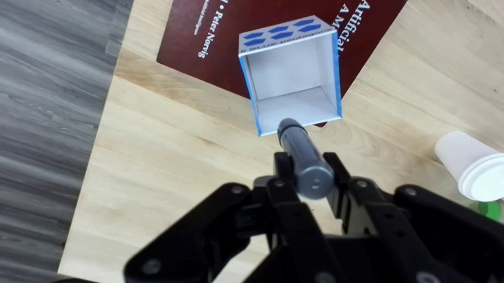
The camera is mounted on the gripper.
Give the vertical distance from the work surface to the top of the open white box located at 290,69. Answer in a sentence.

It reaches 131 mm.

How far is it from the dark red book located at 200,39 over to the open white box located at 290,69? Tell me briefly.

Around 115 mm.

